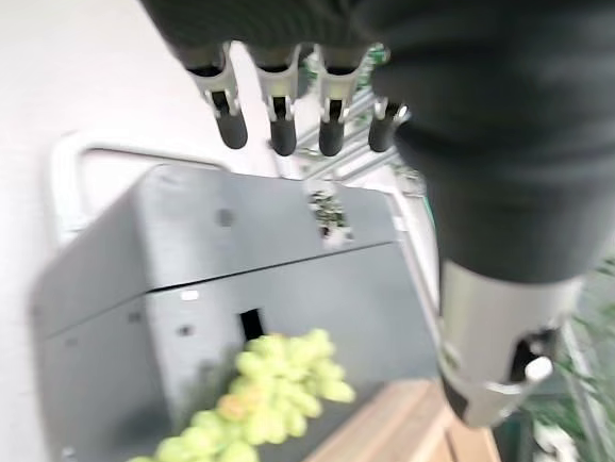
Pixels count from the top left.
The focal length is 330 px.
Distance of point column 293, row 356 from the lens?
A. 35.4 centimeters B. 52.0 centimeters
A.
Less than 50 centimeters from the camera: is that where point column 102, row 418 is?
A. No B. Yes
B.
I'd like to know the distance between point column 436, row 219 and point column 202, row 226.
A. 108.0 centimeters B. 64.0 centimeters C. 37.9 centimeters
C.
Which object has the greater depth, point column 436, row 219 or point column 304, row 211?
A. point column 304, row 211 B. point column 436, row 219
A.
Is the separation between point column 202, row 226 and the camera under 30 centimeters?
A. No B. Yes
A.
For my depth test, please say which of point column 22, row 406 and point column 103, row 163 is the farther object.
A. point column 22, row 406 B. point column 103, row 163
B.
